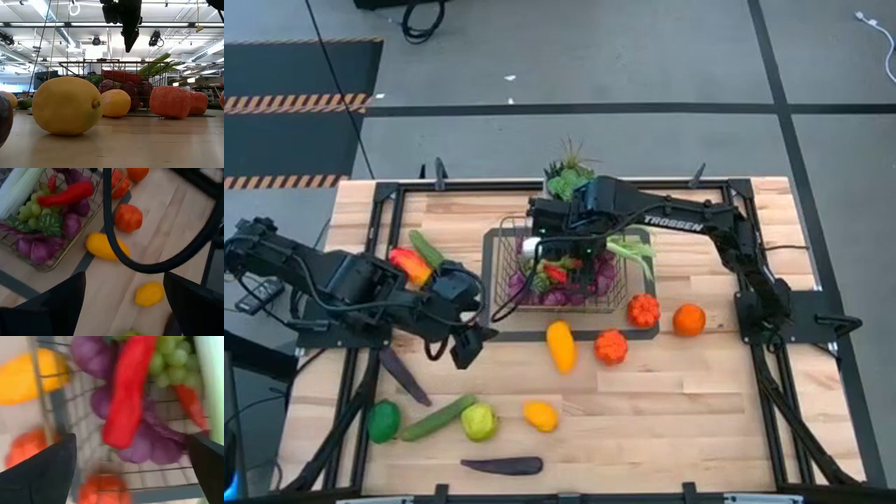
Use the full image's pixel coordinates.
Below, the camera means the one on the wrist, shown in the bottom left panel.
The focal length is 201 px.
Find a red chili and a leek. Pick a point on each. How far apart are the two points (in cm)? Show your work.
Red chili: at (129, 378), depth ≈ 17.1 cm
Leek: at (216, 375), depth ≈ 17.7 cm
Gap in the image plane ≈ 7.9 cm
Depth gap = 17.7 - 17.1 = 0.6 cm
Total distance = √(gap in the image plane² + depth gap²) = √(7.9² + 0.6²) = 7.9 cm
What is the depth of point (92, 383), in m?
0.284
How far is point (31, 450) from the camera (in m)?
0.247
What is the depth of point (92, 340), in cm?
19.5
